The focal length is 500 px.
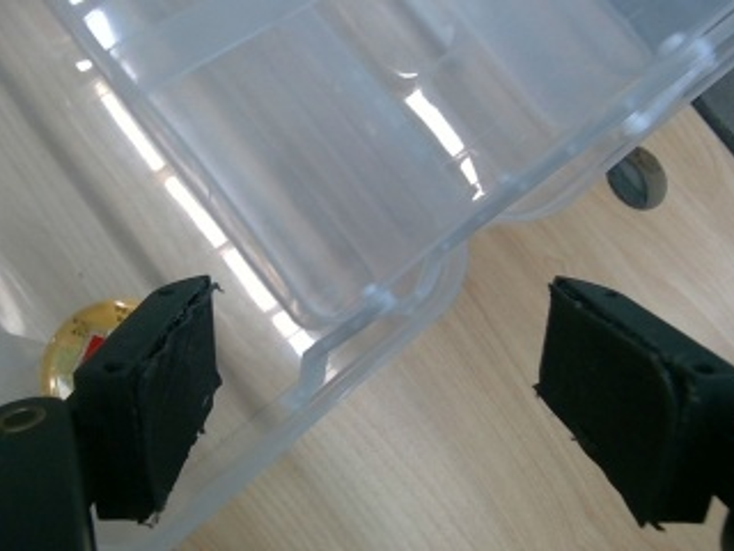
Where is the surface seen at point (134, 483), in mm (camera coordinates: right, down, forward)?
(-32, 29, 67)

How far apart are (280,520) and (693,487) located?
0.224 meters

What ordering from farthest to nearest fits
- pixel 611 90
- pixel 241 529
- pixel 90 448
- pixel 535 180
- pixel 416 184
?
1. pixel 611 90
2. pixel 535 180
3. pixel 416 184
4. pixel 241 529
5. pixel 90 448

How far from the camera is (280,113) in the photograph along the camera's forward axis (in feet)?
0.990

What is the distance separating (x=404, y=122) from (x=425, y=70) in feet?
0.144

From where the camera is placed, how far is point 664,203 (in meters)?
0.363

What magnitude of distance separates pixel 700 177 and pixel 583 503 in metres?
0.249

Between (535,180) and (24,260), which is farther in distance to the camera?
(535,180)

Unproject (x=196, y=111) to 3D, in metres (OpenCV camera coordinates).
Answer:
(-0.101, -0.097, 0.288)

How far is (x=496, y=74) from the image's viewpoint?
0.351 metres

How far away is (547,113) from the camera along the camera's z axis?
354 millimetres

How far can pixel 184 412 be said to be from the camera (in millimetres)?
80

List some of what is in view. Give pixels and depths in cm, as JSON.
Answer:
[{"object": "round grey fitting", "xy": [638, 177], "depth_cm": 36.3}]

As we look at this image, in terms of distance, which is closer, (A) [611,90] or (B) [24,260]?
(B) [24,260]

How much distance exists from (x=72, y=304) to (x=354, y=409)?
0.522 ft

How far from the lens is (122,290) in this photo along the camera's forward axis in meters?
0.256

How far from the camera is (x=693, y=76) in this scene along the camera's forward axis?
15.54 inches

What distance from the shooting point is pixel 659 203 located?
1.188 ft
